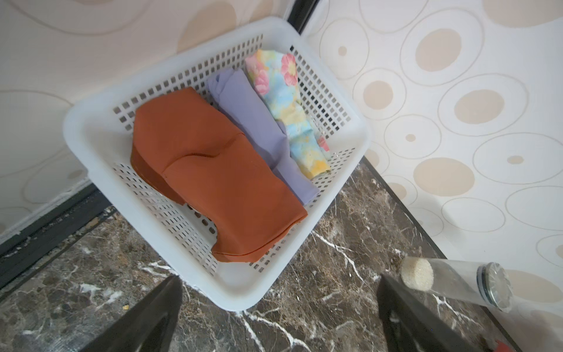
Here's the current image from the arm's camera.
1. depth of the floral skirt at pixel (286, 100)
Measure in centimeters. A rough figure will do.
It's about 33cm away.
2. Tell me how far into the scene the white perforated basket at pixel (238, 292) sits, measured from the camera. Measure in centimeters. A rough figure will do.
Somewhere near 21cm.
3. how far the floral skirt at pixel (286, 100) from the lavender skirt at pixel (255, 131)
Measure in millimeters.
About 81mm, straight-line.
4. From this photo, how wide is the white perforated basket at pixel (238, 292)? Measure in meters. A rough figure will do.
0.36m or so.
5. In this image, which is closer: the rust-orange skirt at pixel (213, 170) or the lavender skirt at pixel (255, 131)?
I'd say the rust-orange skirt.
